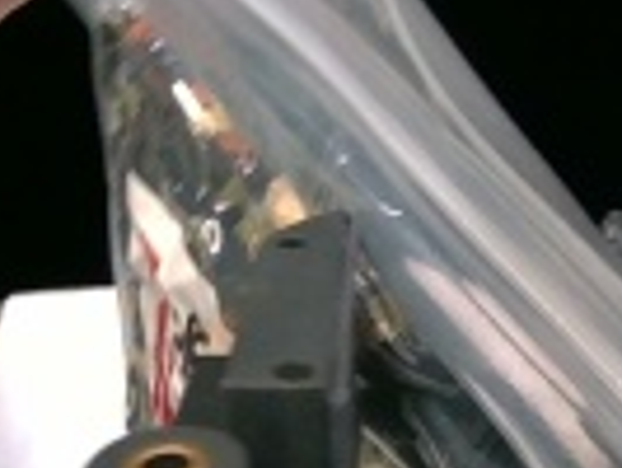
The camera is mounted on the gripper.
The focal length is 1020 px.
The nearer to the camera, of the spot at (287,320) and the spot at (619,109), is the spot at (287,320).
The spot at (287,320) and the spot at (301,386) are 1 cm apart.
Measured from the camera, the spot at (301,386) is 8 cm away.
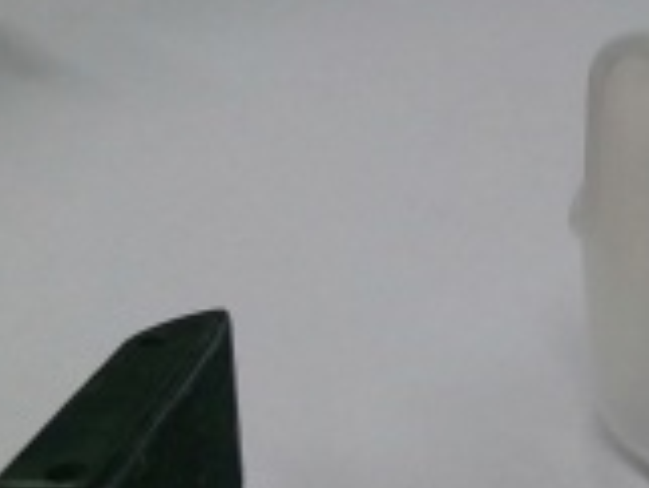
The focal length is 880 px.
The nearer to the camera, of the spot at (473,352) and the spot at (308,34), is the spot at (473,352).
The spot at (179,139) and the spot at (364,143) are 7 cm apart.
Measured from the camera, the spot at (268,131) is 32 cm away.
